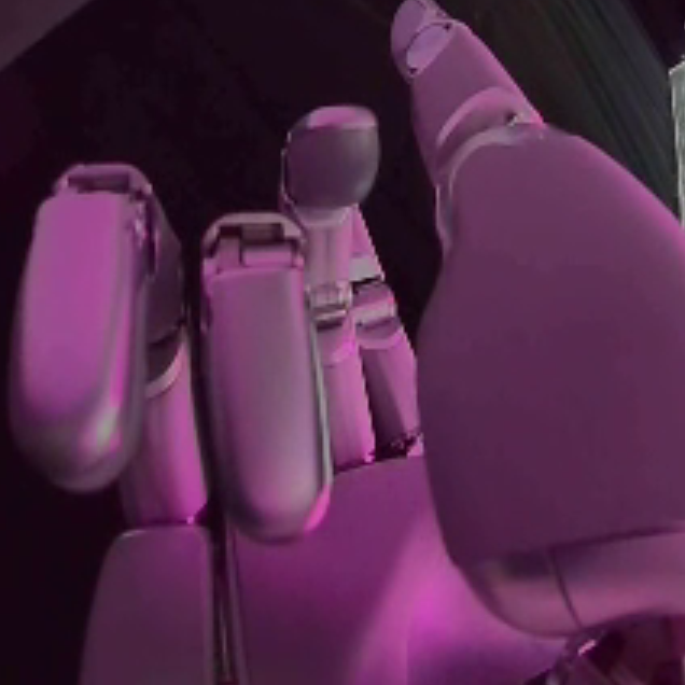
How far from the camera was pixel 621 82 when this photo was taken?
1649 millimetres

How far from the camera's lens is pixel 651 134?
67.66 inches

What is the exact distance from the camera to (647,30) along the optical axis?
6.801 feet

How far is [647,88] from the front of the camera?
6.010ft
